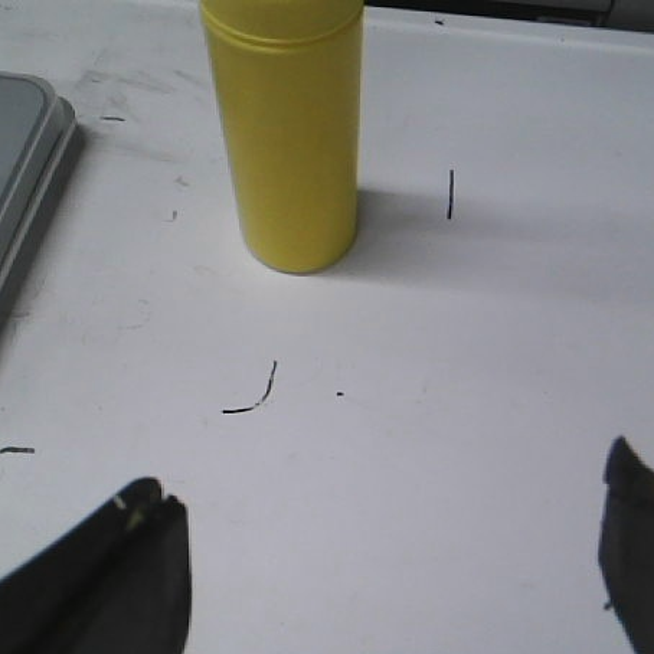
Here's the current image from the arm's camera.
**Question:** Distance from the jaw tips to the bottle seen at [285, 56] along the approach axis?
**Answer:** 18.4 cm

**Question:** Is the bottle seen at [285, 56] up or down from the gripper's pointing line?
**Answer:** up

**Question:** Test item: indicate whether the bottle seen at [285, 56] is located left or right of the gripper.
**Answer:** left

